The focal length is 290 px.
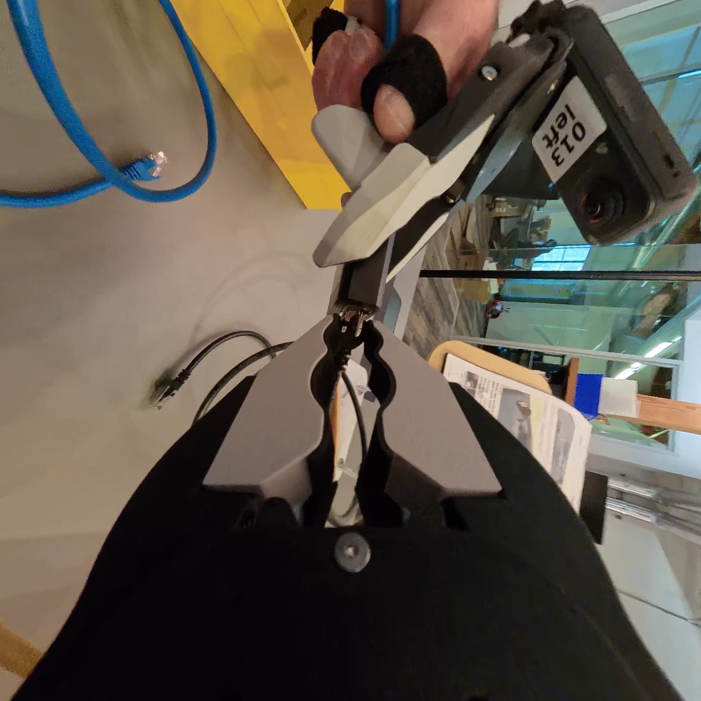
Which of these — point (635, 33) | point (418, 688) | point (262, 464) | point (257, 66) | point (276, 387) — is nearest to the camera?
point (418, 688)

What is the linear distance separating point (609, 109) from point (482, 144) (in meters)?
0.056

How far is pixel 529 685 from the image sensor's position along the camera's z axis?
0.123 ft

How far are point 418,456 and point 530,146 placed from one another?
149.4 centimetres

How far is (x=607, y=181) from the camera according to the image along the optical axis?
0.143 m

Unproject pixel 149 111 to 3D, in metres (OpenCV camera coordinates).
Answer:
(-0.152, -0.181, 0.223)

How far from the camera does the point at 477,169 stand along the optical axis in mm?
153

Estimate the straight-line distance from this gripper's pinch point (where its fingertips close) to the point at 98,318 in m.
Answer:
0.194

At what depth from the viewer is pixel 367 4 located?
0.481ft

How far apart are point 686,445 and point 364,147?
4.405 m

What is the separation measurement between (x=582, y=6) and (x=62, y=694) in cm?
27.4

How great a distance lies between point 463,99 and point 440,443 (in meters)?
0.123

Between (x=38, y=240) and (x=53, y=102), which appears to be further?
(x=38, y=240)

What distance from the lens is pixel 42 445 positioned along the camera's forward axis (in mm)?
197

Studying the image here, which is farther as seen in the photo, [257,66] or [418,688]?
[257,66]

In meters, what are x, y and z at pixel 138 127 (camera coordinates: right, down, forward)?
(-0.157, -0.165, 0.218)

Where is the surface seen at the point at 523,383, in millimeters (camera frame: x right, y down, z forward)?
(274, 52, 467)

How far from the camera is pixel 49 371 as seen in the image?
196mm

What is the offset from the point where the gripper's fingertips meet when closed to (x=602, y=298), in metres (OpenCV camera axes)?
(4.081, -0.823, 4.616)

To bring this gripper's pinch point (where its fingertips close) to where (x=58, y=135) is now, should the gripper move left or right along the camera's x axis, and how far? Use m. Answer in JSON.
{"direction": "left", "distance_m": 0.183}

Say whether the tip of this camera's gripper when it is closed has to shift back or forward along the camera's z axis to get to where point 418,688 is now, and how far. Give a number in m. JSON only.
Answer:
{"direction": "back", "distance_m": 0.116}

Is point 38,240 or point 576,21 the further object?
point 38,240

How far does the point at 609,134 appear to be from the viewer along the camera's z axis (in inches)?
5.32

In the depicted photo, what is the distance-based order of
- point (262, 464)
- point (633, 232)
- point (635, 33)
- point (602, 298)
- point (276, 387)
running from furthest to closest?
point (602, 298), point (635, 33), point (633, 232), point (276, 387), point (262, 464)

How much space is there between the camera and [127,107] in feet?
0.694

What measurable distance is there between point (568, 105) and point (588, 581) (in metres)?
0.201

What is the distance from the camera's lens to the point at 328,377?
0.353ft
